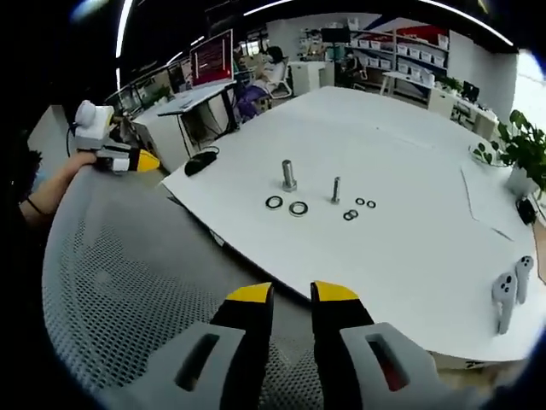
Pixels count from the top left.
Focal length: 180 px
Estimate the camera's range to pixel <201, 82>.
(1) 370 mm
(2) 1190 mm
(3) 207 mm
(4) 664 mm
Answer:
(4)
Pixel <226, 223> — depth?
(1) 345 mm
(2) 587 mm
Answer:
(1)
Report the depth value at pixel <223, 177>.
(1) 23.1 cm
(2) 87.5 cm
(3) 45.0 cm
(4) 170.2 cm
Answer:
(3)
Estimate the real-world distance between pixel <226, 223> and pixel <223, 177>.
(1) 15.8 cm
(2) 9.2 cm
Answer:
(1)
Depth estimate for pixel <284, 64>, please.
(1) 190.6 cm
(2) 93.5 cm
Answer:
(1)
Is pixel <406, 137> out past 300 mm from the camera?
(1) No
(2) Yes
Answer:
(2)
